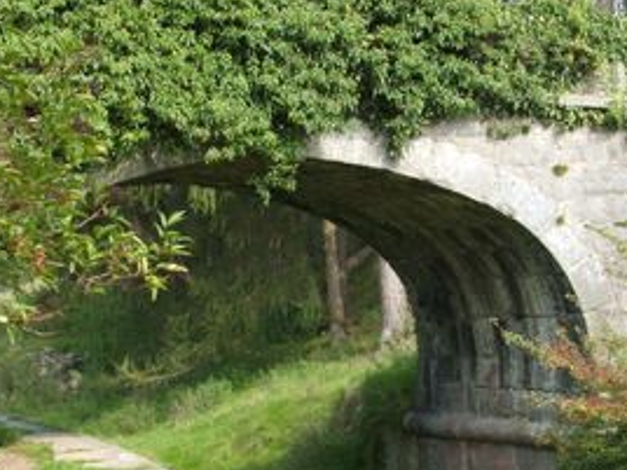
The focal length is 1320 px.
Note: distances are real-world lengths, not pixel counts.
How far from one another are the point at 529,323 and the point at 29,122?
8.56 m

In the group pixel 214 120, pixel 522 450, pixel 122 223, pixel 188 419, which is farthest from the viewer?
pixel 188 419

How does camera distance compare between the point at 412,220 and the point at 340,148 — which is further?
the point at 412,220

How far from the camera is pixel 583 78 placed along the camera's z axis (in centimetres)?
1140

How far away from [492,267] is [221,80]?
350 centimetres

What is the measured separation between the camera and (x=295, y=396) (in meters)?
17.3

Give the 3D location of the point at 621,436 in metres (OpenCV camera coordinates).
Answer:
(2.18, 1.42, 9.23)

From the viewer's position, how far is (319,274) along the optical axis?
22.0 m

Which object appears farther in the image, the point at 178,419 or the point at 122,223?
the point at 178,419

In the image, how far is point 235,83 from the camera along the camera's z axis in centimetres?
1009

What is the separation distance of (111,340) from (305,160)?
13289 millimetres

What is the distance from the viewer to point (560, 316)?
1164cm

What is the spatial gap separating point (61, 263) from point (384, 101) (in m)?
6.90

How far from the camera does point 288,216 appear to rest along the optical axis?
66.9 ft

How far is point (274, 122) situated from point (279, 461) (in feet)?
19.5

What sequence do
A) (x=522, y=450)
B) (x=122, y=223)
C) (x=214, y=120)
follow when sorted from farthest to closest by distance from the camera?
(x=522, y=450) → (x=214, y=120) → (x=122, y=223)

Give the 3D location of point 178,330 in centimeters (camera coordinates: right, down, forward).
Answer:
(-216, 154, 2111)

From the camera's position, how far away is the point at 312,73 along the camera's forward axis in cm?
1029

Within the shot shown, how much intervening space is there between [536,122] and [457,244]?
1668 millimetres

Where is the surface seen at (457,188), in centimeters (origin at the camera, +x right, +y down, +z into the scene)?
(120, -39, 1099)

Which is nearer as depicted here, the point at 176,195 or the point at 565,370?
the point at 565,370

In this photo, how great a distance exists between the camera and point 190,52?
9.97 m

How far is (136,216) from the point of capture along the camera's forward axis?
2207 centimetres
